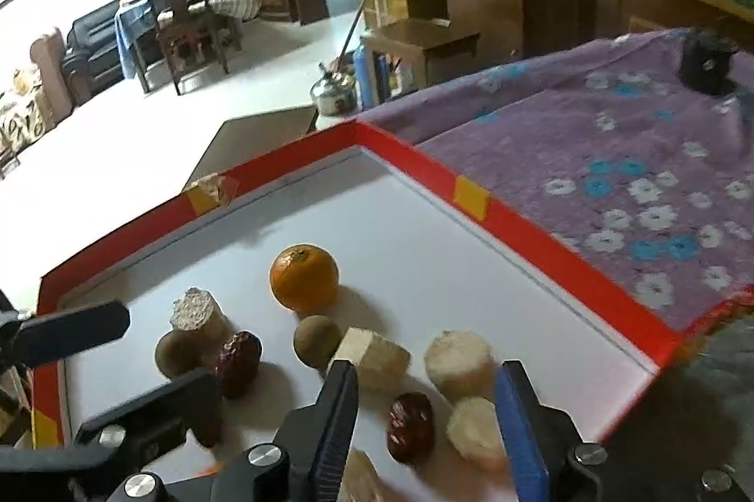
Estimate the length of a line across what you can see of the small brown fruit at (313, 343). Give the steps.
Actual size ≈ 2.2 cm
Edge pixels: (303, 363), (327, 317)
Size in pixels = √((327 − 303)² + (363 − 317)²) = 52 px
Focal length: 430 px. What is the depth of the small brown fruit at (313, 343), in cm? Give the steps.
Depth = focal length × actual size ÷ size in pixels = 430 × 2.2 ÷ 52 = 18.2 cm
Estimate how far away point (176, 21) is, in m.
2.146
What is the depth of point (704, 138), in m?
0.304
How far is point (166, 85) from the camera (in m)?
2.680
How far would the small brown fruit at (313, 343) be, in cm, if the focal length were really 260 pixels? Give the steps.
Depth = focal length × actual size ÷ size in pixels = 260 × 2.2 ÷ 52 = 11.0 cm
